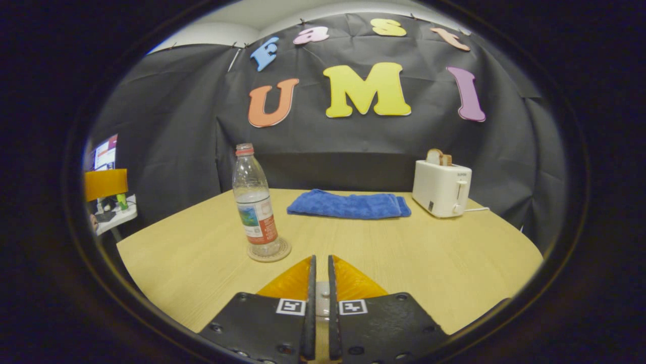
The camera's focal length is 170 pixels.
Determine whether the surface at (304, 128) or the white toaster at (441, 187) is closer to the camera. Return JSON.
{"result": "white toaster at (441, 187)"}
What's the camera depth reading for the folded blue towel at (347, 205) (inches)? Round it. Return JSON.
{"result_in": 20}
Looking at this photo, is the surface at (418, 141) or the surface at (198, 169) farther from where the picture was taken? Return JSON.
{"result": "surface at (198, 169)"}
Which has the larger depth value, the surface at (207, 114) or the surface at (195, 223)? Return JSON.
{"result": "surface at (207, 114)"}
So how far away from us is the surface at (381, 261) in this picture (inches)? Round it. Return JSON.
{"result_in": 11}
